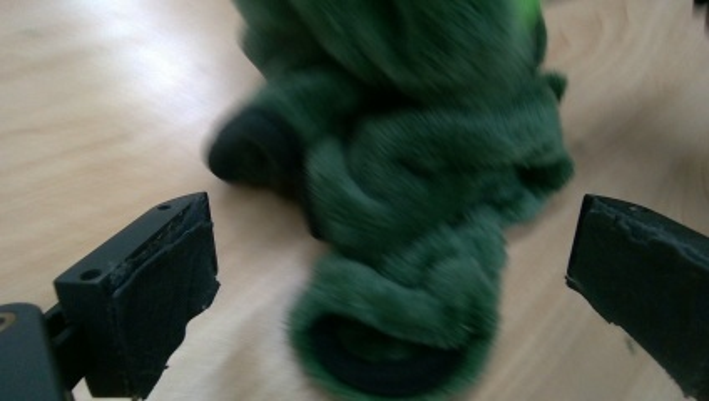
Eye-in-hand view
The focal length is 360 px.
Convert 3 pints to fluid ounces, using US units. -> Three US pints equal 48 US fluid ounces.
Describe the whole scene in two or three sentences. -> A fuzzy dark green item with dark-lined openings lies crumpled on a light wood-grain surface. Two black gripper fingers with worn, dark pads reach in from the left and right edges. The picture is somewhat blurry, and light reflects off the surface at the upper left.
Guess how far the plush near column 402, row 333 is from the lens. Report lengths in cm. Just the number. -> 11.5
Estimate the distance that separates the plush near column 402, row 333 and point column 161, row 365. Report lengths in cm. Just the number. -> 7.0
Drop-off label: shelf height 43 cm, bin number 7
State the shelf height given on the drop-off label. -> The shelf height on the label is 43 cm.
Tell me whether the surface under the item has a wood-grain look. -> Yes, the surface has a light wood-grain look.
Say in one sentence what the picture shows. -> The picture shows a fuzzy green item on a pale wooden surface between the two black fingers of a gripper.
Depth of point column 594, row 171 from the viewer? Report lengths in cm. Just the number. -> 17.8
